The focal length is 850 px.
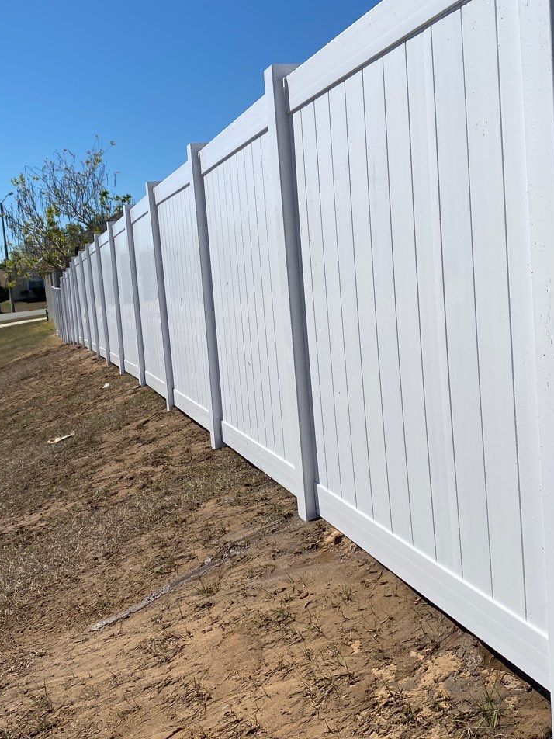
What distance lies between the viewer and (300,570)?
13.1 ft

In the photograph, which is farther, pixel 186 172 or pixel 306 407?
pixel 186 172

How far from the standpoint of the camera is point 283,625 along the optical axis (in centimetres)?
351

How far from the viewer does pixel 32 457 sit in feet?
28.0

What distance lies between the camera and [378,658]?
3050mm

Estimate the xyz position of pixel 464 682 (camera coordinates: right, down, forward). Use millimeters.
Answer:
(602, 1009, 2757)

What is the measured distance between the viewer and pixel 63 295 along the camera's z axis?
22414 mm

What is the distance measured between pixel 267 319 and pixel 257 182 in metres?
0.80

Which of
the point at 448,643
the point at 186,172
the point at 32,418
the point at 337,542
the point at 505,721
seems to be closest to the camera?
the point at 505,721

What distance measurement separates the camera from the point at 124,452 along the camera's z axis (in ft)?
24.4

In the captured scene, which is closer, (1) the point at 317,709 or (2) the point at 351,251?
(1) the point at 317,709

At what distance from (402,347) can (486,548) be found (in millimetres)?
812

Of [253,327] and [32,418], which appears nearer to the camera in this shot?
[253,327]

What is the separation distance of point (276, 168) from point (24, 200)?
34945mm

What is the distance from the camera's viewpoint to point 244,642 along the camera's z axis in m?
3.49

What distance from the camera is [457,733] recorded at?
2.52m

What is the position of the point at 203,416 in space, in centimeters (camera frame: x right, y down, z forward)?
(-62, 39, 710)

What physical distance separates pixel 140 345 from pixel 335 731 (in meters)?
7.69

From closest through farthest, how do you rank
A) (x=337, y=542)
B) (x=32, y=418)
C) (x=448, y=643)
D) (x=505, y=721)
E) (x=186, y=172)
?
(x=505, y=721), (x=448, y=643), (x=337, y=542), (x=186, y=172), (x=32, y=418)

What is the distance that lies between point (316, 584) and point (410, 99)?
2106 mm

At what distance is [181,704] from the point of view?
3201 millimetres

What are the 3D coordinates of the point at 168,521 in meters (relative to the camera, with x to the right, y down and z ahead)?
(-0.69, 0.97, 5.40)

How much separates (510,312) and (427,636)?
1301 millimetres
